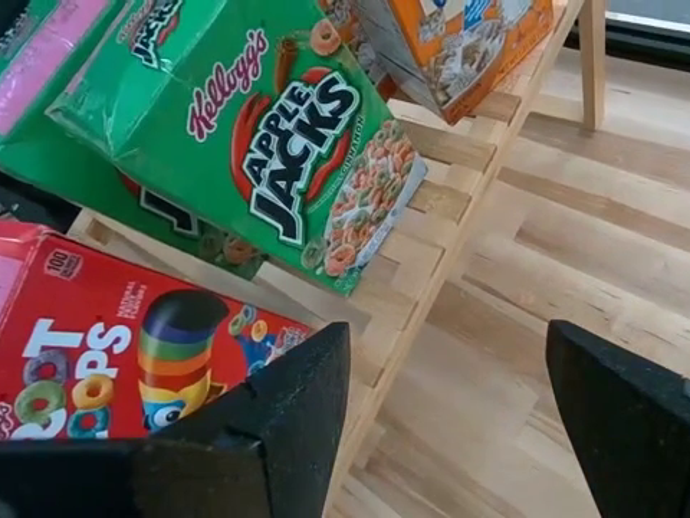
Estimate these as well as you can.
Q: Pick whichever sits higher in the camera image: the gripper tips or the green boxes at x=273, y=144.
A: The green boxes at x=273, y=144.
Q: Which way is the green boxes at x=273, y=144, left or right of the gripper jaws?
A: Left.
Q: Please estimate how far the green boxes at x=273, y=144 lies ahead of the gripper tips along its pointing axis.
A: 0.058 m.
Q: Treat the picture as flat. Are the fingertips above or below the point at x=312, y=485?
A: Above.
